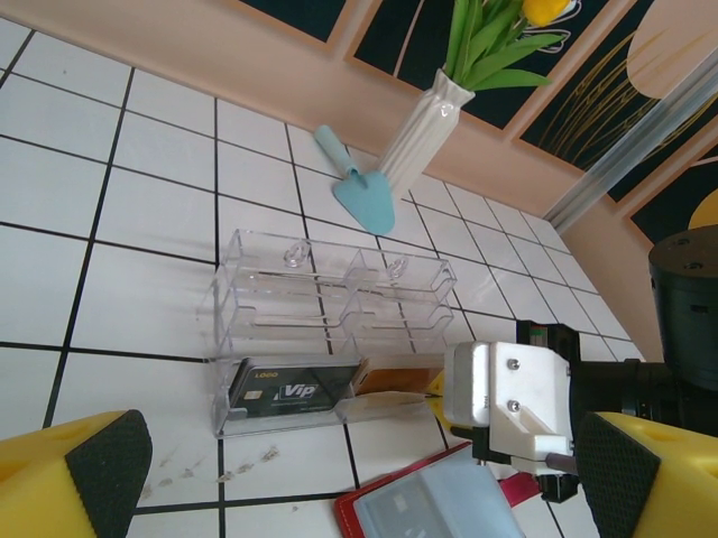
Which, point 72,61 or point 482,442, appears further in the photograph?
point 72,61

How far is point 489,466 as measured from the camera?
0.383m

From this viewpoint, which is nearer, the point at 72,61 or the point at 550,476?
the point at 550,476

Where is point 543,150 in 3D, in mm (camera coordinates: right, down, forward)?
(351, -227, 829)

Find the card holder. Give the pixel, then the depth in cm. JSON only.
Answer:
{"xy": [449, 507], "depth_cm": 33.6}

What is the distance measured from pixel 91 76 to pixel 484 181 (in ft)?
2.111

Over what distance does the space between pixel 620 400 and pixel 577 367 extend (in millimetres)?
31

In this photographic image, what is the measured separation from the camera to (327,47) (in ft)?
1.978

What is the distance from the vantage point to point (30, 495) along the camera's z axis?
0.062 meters

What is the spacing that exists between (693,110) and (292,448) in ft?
2.933

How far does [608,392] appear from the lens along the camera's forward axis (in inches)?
9.27

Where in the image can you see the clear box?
(325, 314)

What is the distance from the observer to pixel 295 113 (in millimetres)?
654

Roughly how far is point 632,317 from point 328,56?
67.6 centimetres

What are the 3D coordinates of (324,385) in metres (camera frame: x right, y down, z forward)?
(-0.022, 0.080, 0.311)

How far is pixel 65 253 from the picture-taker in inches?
12.91

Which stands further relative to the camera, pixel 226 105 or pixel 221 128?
pixel 226 105

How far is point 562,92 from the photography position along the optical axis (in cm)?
74.3

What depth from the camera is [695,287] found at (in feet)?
0.602
